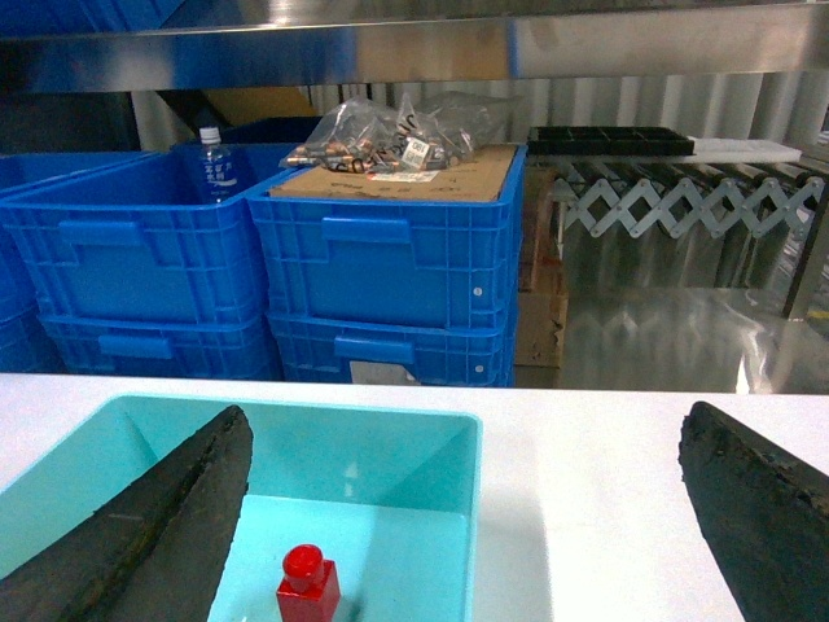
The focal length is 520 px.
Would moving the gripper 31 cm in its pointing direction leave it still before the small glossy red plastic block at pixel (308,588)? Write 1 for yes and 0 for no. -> 0
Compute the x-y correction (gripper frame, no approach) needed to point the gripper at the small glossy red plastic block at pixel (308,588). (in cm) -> left by 8, then down by 24
